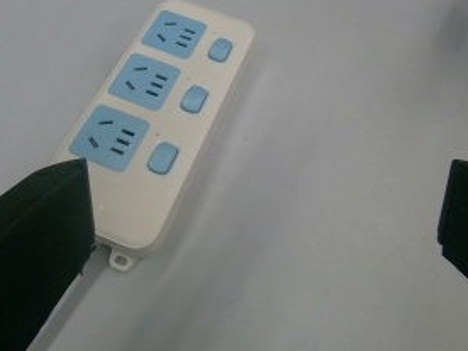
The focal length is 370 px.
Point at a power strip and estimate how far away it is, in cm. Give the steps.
Location: (138, 134)
Endpoints: (91, 104), (200, 154)
Span in the image = √((200 − 91)² + (154 − 104)²) = 120 px
Real span ≈ 7.1 cm
Depth = focal length × real span / span in the image = 370 × 7.1 / 120 = 21.9 cm
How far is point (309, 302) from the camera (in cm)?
20.3
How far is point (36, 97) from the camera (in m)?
0.245
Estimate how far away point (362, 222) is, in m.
0.226
